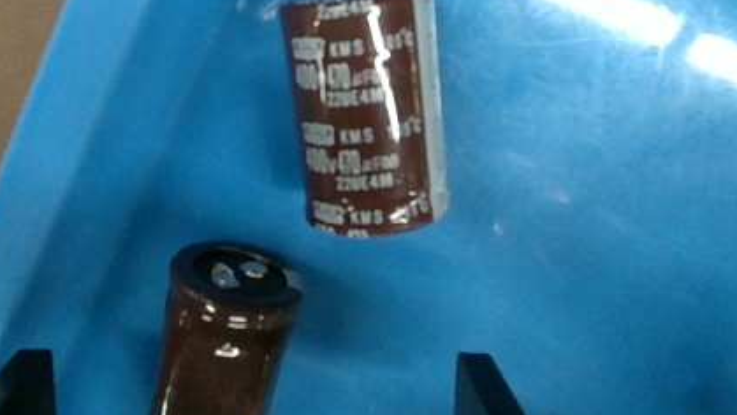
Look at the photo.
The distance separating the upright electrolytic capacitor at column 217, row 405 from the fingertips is 1.0 inches.
